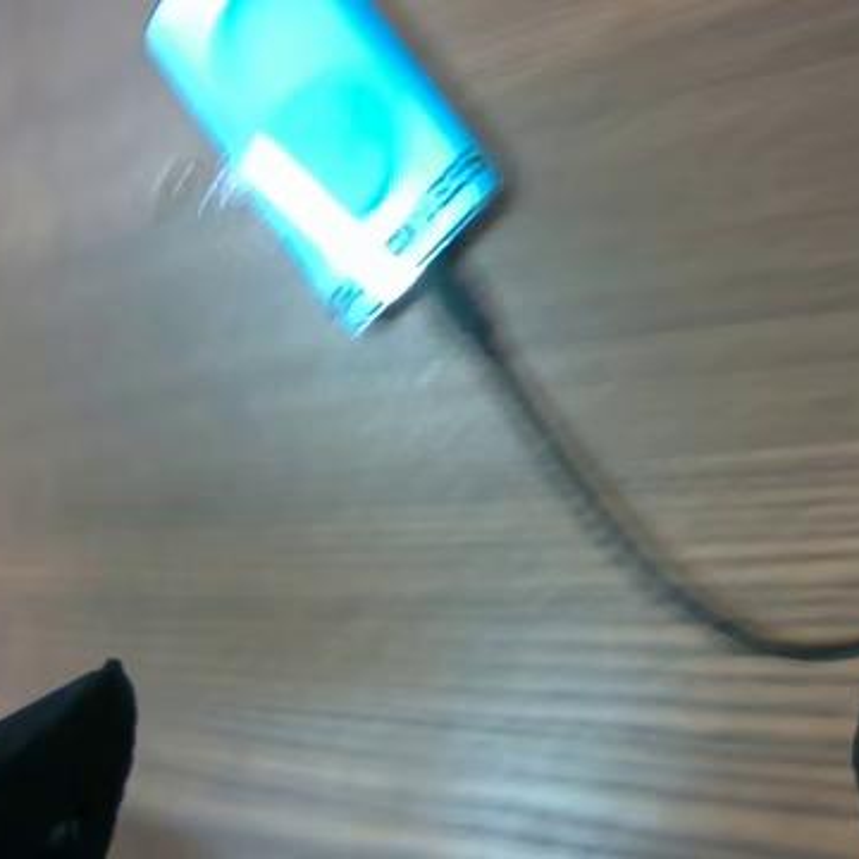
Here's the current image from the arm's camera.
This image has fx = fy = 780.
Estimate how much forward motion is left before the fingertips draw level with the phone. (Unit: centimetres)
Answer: 19.0
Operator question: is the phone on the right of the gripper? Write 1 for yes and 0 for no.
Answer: 0
